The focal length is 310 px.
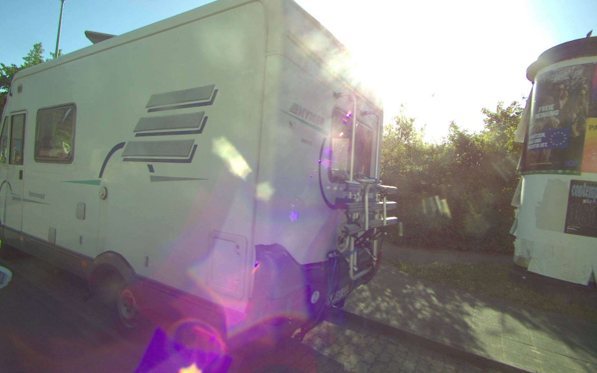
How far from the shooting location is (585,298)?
4.77 meters

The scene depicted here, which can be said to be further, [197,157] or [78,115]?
[78,115]

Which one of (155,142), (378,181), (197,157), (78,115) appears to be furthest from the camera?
(78,115)

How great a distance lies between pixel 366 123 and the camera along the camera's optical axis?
3.10m

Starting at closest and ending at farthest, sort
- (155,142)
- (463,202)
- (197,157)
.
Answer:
(197,157)
(155,142)
(463,202)

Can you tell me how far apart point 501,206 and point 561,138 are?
3866 millimetres

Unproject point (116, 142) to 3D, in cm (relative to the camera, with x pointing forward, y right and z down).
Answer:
(273, -163, -44)

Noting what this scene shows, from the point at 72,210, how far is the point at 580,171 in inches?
278

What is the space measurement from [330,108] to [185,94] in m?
1.08

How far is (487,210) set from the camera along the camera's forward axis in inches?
360

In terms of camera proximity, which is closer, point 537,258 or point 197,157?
point 197,157

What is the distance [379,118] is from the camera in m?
3.37

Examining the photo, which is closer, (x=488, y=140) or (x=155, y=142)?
(x=155, y=142)

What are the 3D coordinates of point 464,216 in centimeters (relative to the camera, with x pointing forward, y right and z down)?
(871, 466, 60)

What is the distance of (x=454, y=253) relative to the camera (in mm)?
8326

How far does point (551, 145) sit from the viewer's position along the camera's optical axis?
17.1 ft

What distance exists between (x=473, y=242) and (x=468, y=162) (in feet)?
9.01

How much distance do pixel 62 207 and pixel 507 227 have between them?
10.6 m

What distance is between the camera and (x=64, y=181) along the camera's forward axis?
3.24 metres

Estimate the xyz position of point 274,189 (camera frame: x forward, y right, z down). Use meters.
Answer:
(1.88, -0.16, -0.03)

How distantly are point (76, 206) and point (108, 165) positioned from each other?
72 cm

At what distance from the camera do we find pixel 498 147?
33.5 feet

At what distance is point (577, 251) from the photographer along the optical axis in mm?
4888
